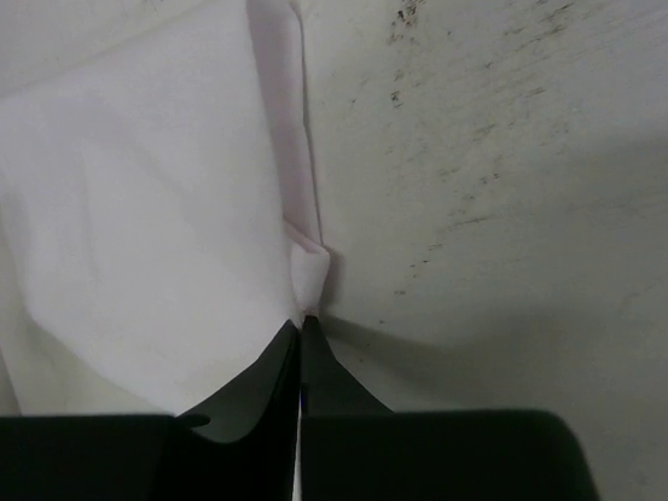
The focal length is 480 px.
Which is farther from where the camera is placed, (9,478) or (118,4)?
(118,4)

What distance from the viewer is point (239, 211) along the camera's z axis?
16.0 centimetres

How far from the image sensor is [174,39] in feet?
0.537

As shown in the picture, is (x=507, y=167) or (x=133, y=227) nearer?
(x=507, y=167)

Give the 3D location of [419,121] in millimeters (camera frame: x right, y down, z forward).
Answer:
(20, -30, 111)

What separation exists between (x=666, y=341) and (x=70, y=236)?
0.927 ft

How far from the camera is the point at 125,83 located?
191 mm

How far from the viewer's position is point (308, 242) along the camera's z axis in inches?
5.66

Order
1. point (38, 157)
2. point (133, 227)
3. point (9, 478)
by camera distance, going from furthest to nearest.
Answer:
point (38, 157)
point (133, 227)
point (9, 478)

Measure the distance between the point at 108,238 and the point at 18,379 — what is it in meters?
0.481

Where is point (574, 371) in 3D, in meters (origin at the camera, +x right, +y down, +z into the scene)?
(0.050, 0.025, 0.100)

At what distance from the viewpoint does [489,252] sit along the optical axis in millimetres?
107

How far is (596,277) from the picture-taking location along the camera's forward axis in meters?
0.093

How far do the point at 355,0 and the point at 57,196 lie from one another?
0.748ft

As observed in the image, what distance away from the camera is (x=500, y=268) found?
10.6 cm

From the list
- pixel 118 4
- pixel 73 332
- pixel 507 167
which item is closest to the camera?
pixel 507 167

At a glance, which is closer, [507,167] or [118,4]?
[507,167]

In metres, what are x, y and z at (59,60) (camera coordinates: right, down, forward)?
(-0.145, -0.100, 0.247)

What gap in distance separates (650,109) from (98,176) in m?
0.224

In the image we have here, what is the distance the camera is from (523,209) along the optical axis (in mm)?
100

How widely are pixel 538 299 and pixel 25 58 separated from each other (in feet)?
1.050

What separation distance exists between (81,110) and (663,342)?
241mm

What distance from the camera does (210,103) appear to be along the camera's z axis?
0.518 feet
